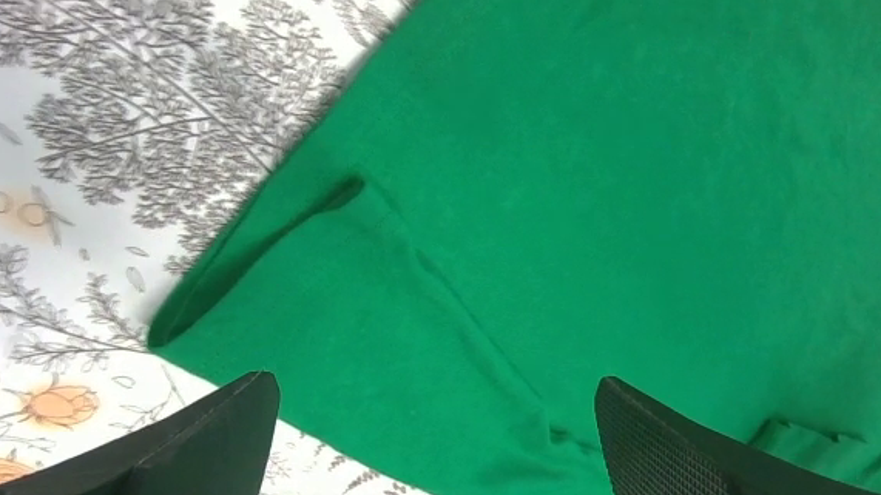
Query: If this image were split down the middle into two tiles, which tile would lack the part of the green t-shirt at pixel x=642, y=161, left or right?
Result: Left
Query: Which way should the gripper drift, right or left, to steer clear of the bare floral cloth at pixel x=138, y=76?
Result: Right
